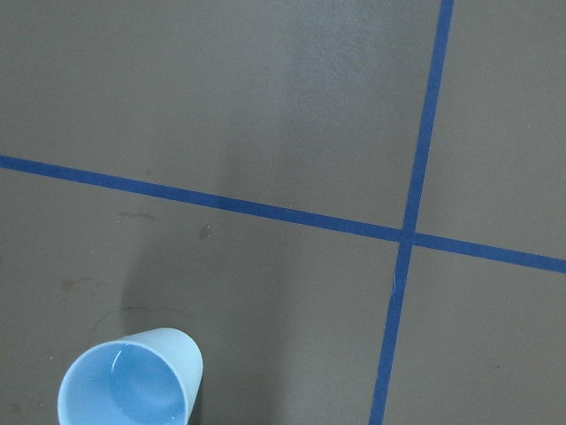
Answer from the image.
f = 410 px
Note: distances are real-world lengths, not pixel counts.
So how far is pixel (252, 212) from pixel (314, 354)? -> approx. 0.119m
How far does the camera sit from pixel (252, 212)? -> approx. 0.318m
Is the gap between the camera and pixel (445, 406) smaller than 0.1m? -> nope
Estimate how far from the lens pixel (176, 75) is. -> approx. 0.326m
